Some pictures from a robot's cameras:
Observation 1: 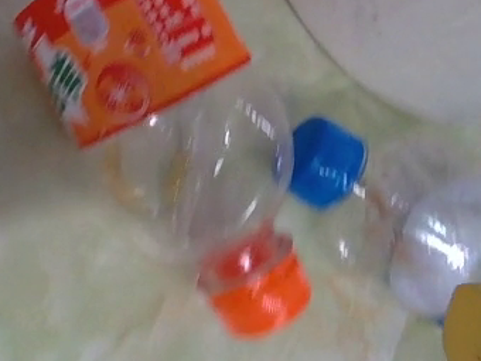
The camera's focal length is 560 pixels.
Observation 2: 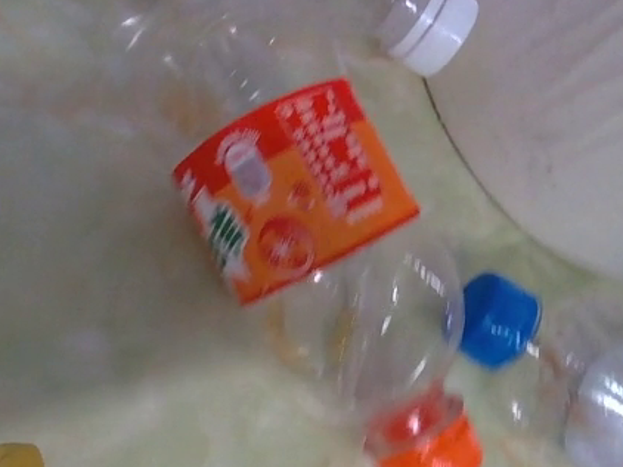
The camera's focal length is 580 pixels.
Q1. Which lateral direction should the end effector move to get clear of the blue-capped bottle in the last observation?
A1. left

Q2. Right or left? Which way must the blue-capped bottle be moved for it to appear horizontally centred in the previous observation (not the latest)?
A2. left

